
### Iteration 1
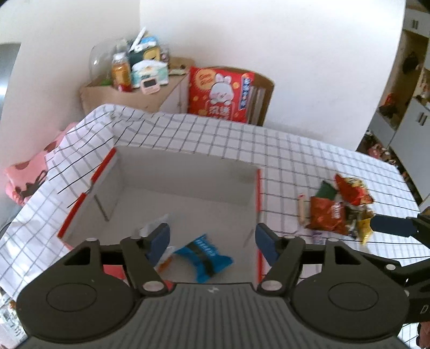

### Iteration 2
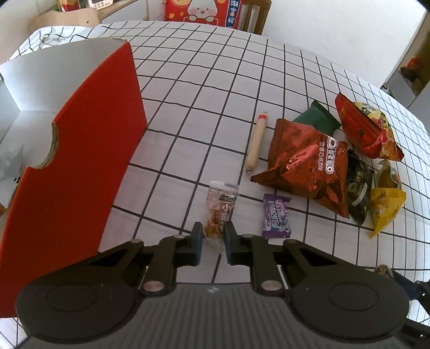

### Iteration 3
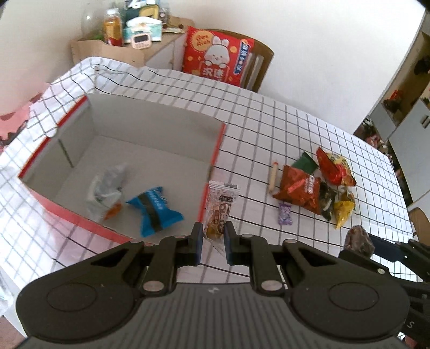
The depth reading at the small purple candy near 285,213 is 14 inches.
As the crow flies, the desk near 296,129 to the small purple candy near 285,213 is 11 inches.
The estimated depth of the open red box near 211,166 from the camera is 10 inches.
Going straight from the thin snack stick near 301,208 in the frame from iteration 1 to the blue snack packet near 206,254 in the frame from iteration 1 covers 9 inches.
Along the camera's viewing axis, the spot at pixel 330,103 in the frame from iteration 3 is 43 inches out.
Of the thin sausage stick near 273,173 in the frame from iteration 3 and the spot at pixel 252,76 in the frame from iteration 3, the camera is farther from the spot at pixel 252,76 in the frame from iteration 3.
